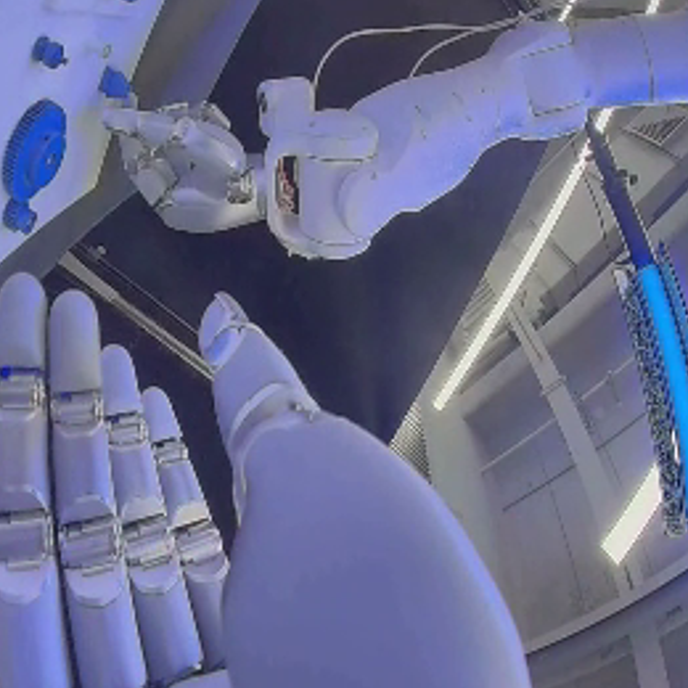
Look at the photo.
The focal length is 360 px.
From where this photo was taken, how far away is point x=559, y=252, in meters? Round it.
Answer: 2.9
From where this photo was taken, how far away is point x=546, y=578, in meters? Round it.
Answer: 2.2
From where this photo was taken, how far away is point x=533, y=467, in meters? Round it.
Answer: 2.6
From where this photo was taken, how far away is point x=485, y=199, in meters? Round it.
Answer: 1.4
From where this photo was taken, how far away is point x=86, y=173, in meters? Round it.
Answer: 0.3
From where this photo was taken, how far away is point x=567, y=260, in meters? Round it.
Answer: 2.9
